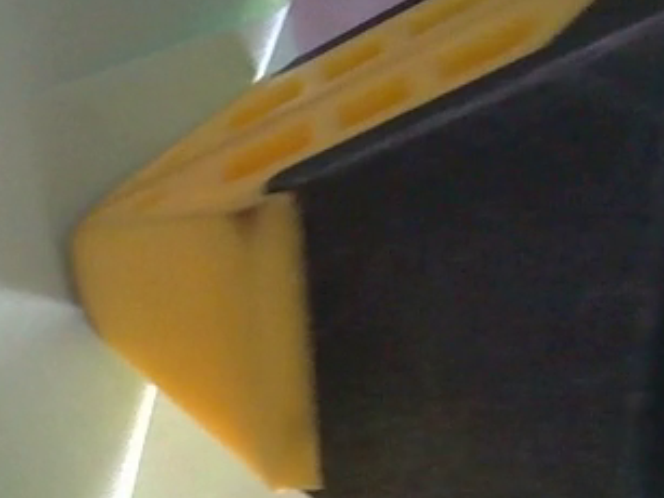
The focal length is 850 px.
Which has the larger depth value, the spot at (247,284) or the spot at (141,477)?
The spot at (141,477).
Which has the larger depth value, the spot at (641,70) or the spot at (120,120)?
The spot at (120,120).
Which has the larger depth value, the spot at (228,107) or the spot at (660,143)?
The spot at (228,107).
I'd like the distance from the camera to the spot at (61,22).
About 10cm.
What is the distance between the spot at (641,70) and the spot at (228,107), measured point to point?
About 6cm.
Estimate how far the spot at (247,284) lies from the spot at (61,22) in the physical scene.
About 4cm.
